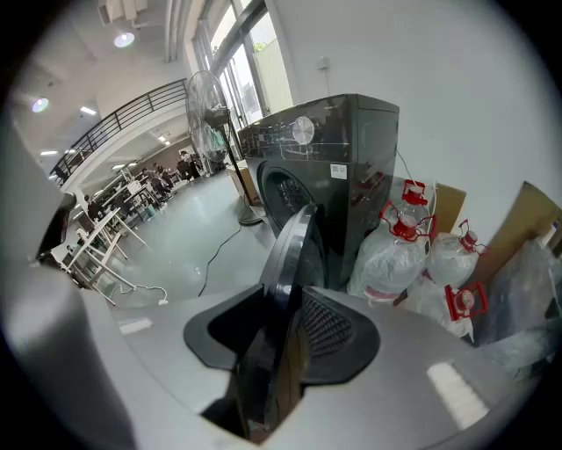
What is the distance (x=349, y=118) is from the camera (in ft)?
0.64

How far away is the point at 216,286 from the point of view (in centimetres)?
91.9

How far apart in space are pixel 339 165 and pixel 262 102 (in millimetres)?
2214

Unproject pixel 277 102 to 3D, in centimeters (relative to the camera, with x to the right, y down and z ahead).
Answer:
(-6.6, -160.1, 142.7)

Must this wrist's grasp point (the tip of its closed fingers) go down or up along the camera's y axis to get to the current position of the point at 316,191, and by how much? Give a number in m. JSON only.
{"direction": "up", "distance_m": 0.142}

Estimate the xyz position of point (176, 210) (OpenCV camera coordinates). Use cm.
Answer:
(-225.5, -23.5, 235.7)

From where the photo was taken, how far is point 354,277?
0.58 meters

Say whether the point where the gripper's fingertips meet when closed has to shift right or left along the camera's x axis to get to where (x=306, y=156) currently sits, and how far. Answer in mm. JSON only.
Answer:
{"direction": "right", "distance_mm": 69}

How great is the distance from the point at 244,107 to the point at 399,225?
296.5cm

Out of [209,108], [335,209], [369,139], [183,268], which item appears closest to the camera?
[369,139]

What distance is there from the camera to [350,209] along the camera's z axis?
1.054 feet

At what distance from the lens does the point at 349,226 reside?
0.36 metres

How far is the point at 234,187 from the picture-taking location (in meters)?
2.45

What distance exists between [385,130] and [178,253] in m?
1.93

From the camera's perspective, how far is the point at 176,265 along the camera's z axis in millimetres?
1143

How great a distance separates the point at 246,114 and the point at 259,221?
2.23 meters

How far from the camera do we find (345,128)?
21.0 centimetres

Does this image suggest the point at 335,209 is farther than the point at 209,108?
No

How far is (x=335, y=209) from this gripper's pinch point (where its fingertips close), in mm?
305

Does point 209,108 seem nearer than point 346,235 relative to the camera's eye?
No

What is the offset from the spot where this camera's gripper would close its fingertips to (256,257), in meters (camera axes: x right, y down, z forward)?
(-0.207, 0.247, 0.955)

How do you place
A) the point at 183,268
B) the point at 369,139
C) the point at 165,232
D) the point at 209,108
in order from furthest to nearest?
1. the point at 165,232
2. the point at 183,268
3. the point at 209,108
4. the point at 369,139

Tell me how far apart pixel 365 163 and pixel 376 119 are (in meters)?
0.13

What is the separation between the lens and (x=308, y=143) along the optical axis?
0.28 meters

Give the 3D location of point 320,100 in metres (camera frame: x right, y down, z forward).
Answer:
(0.076, -0.246, 0.209)

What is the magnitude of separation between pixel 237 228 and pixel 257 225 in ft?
0.77

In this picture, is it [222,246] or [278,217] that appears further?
[222,246]
